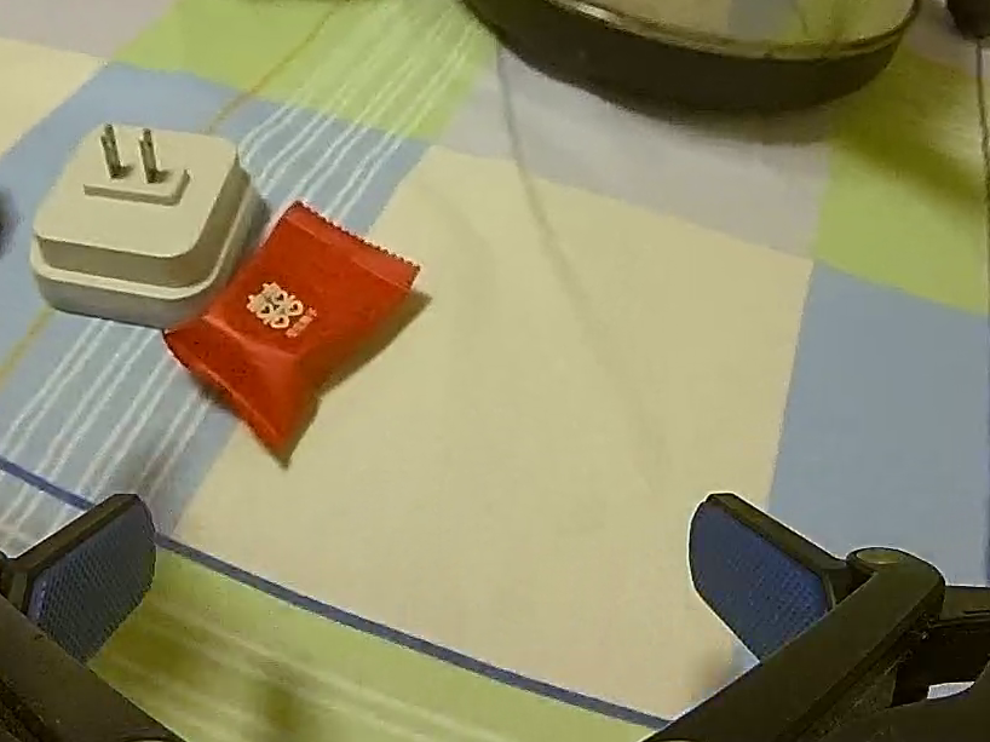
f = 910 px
Question: To crop the adapter at [148, 220] out of this picture while leaving the red candy packet at [303, 303] in, which edge, right or left, should the crop come from?
Answer: left

Question: A hand reaching in from which edge of the photo is less likely to knock the adapter at [148, 220], right or left?
Answer: right

